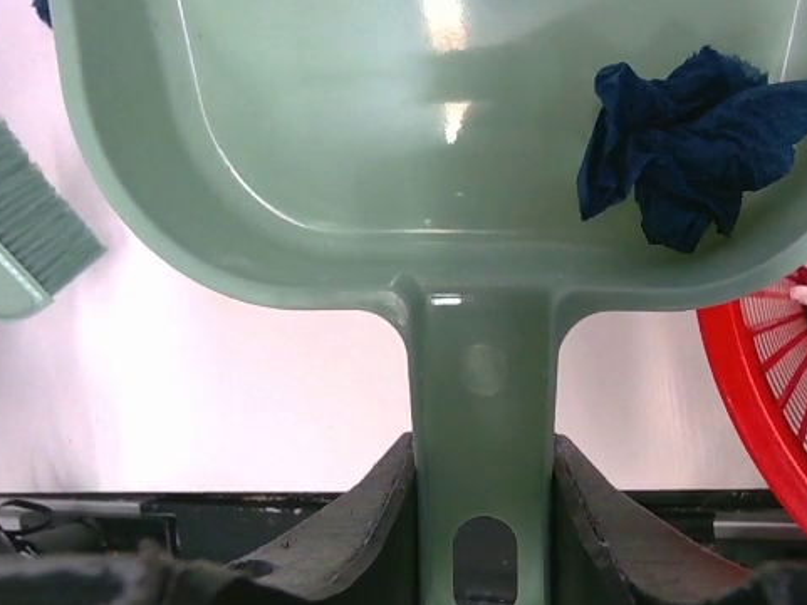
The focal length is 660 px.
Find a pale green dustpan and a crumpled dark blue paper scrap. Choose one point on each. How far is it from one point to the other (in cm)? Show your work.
Pale green dustpan: at (452, 121), depth ≈ 13.6 cm
Crumpled dark blue paper scrap: at (695, 129), depth ≈ 12.8 cm
Gap in the image plane ≈ 4.8 cm
Depth gap = 13.6 - 12.8 = 0.8 cm
Straight-line distance = sqrt(gap in the image plane^2 + depth gap^2) = sqrt(4.8^2 + 0.8^2) = 4.9 cm
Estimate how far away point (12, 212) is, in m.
0.464
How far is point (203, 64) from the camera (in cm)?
13.2
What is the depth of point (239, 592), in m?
0.047
